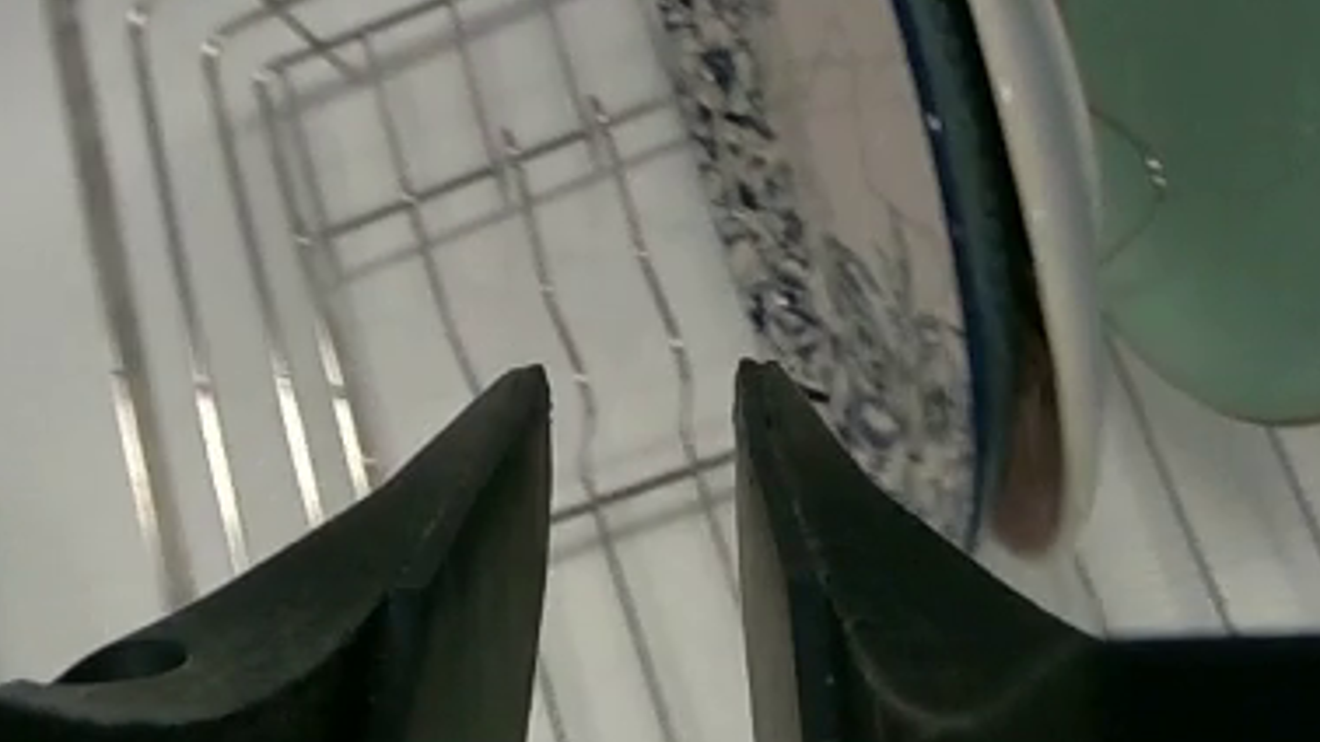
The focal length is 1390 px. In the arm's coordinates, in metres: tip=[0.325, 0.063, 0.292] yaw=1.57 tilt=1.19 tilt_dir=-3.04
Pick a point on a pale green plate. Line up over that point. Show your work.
Pale green plate: at (1265, 33)
Going straight down, the gripper lands at: (901, 547)
Error right in the image: about 0.093 m
Error up in the image: about 0.092 m
Image right, in the arm's axes = (cos(yaw), sin(yaw)) = (cos(1.57), sin(1.57)) = (0.001, 1.000)
Image up, in the arm's axes = (-sin(yaw), cos(yaw)) = (-1.000, 0.001)
Move = error right * image right + error up * image up = 0.093 * (0.001, 1.000) + 0.092 * (-1.000, 0.001) = (-0.092, 0.093) m
New position = tip + move = (0.325, 0.063) + (-0.092, 0.093) = (0.233, 0.156) m
Distance to move = sqrt((-0.092)^2 + 0.093^2) = 0.131 m
Already lined up (within 0.02 m)? 0.131 >= 0.02, so no
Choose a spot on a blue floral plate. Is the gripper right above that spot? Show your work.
Blue floral plate: at (842, 120)
Going straight down, the gripper lands at: (901, 547)
Error right in the image: about 0.003 m
Error up in the image: about 0.089 m
Image right, in the arm's axes = (cos(yaw), sin(yaw)) = (cos(1.57), sin(1.57)) = (0.001, 1.000)
Image up, in the arm's axes = (-sin(yaw), cos(yaw)) = (-1.000, 0.001)
Move = error right * image right + error up * image up = 0.003 * (0.001, 1.000) + 0.089 * (-1.000, 0.001) = (-0.089, 0.003) m
New position = tip + move = (0.325, 0.063) + (-0.089, 0.003) = (0.236, 0.066) m
Distance to move = sqrt((-0.089)^2 + 0.003^2) = 0.089 m
Lined up (within 0.02 m)? 0.089 >= 0.02, so no
